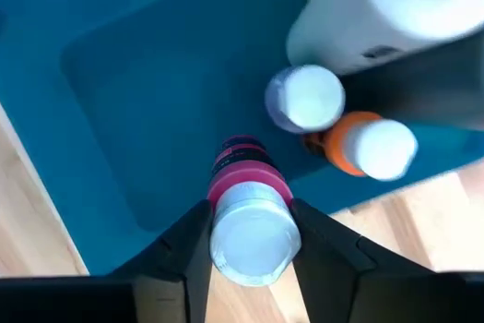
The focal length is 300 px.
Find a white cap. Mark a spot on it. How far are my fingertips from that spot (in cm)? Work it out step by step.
Where the fingertips would meet: at (256, 215), depth ≈ 10.9 cm
White cap: at (380, 142), depth ≈ 12.9 cm
Forward = object depth - fingertip depth = 12.9 - 10.9 = 2.0 cm
Right of the fingertips ≈ 5.6 cm
Down from the fingertips ≈ -2.8 cm
Total distance = √(forward² + right² + down²) = √(2.0² + 5.6² + (-2.8)²) = 6.6 cm
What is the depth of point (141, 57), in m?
0.224
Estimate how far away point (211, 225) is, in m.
0.090
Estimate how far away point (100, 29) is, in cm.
22.1
